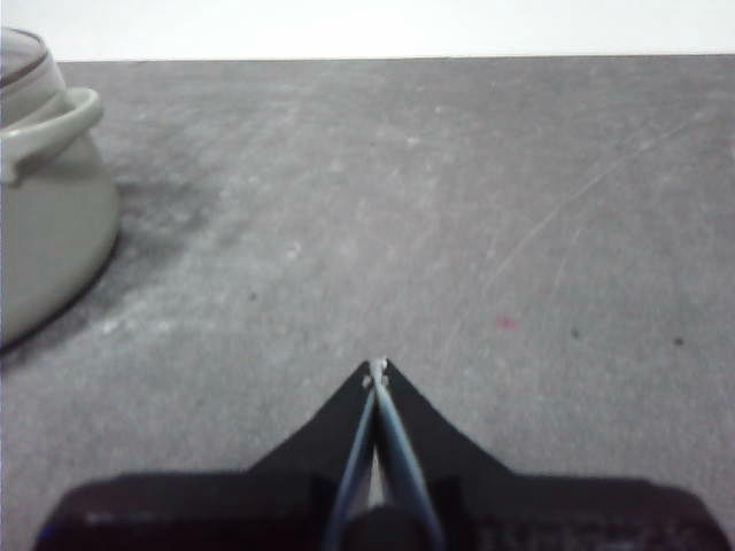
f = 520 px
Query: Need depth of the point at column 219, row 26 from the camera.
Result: I'd estimate 74.9cm.
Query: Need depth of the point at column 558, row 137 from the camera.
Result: I'd estimate 48.2cm.
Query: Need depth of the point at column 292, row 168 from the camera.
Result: I'd estimate 47.6cm.
